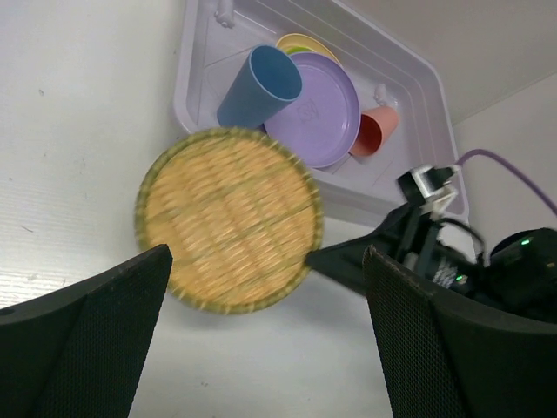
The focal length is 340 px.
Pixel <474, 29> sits 70.3 centimetres from the camera.
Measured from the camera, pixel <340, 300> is 57.1 centimetres away.
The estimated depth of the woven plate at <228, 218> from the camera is 32.1 centimetres.
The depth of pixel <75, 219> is 38.8 centimetres.
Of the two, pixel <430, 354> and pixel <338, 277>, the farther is pixel <338, 277>.
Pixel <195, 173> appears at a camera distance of 31.7 centimetres.
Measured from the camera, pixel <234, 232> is 32.0 centimetres away.
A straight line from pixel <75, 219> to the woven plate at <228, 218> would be 19.8 centimetres long.
